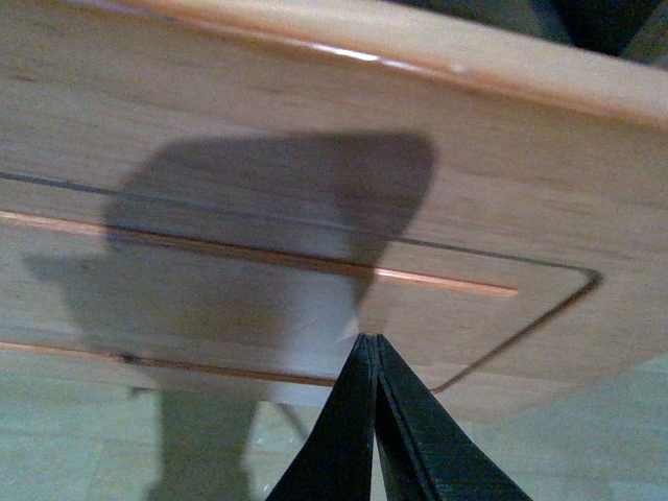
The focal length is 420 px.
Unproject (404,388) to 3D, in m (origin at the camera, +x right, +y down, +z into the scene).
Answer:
(0.013, 0.026, 0.080)

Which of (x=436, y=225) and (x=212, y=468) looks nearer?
(x=436, y=225)

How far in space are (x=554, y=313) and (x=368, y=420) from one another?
0.071m

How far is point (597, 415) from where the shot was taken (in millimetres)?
495

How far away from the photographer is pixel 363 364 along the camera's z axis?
0.086 m

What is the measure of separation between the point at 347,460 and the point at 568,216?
0.198 feet

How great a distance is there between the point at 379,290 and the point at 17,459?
41.7 cm

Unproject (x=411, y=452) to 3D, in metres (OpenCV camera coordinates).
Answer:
(0.012, 0.032, 0.066)

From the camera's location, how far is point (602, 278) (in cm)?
9.9

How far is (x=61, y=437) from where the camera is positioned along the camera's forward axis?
374 millimetres

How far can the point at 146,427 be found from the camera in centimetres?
39.6

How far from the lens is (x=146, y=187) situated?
0.259 feet

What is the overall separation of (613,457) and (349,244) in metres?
0.548

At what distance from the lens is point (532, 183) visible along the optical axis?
0.240 ft

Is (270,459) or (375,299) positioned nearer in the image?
(375,299)

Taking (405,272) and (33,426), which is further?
(33,426)

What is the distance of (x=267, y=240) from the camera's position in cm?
9.0

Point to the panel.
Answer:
(262, 157)
